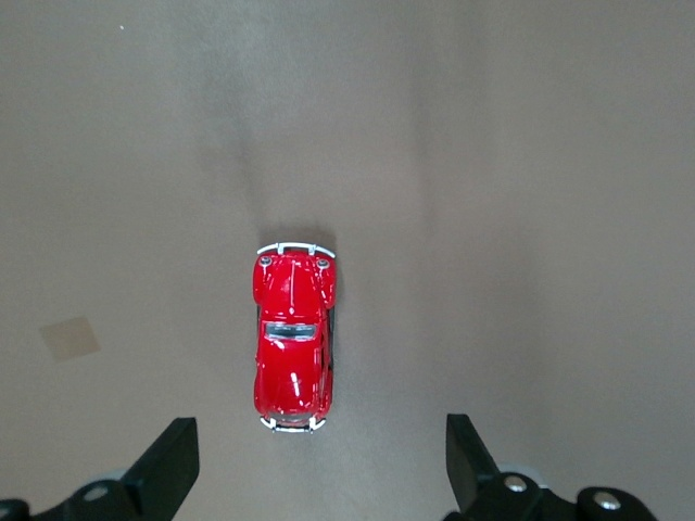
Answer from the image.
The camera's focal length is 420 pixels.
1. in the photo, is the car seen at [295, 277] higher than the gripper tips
yes
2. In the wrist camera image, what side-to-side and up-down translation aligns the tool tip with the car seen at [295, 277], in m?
left: 0.018, then up: 0.051
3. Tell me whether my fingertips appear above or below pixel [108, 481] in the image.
above
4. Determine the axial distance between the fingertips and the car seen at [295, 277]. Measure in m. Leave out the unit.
0.060
